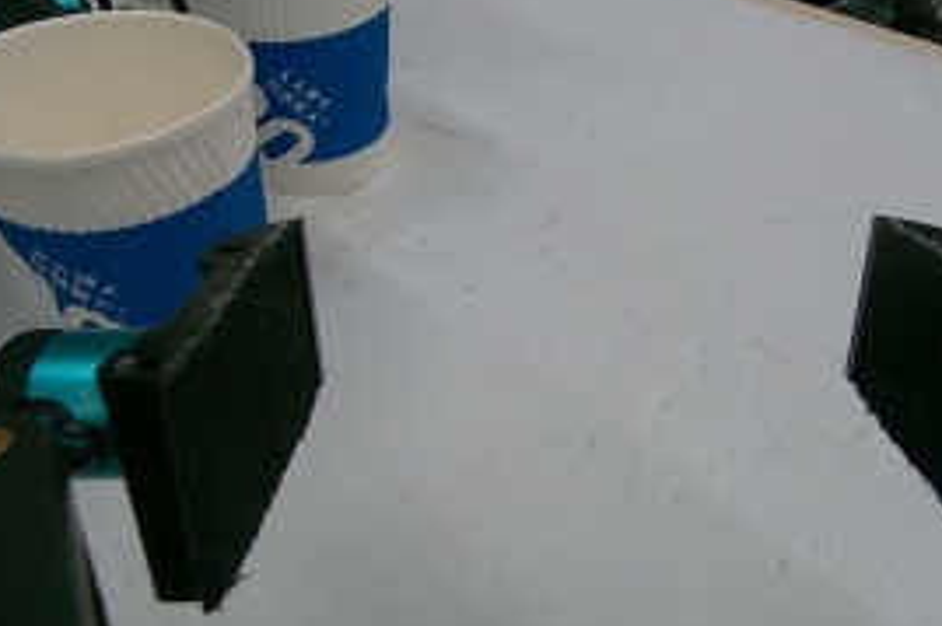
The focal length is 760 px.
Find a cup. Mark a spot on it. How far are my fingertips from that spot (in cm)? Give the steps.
Where the fingertips would meet: pixel (585, 351), depth ≈ 11.2 cm
Cup: pixel (85, 113), depth ≈ 22.1 cm
Ahead = object depth − fingertip depth = 22.1 − 11.2 = 10.9 cm
Right of the fingertips ≈ -13.7 cm
Down from the fingertips ≈ -6.3 cm
Distance = √(ahead² + right² + down²) = √(10.9² + (-13.7)² + (-6.3)²) = 18.6 cm
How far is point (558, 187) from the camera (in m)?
0.318
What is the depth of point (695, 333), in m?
0.256
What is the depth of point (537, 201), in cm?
31.0
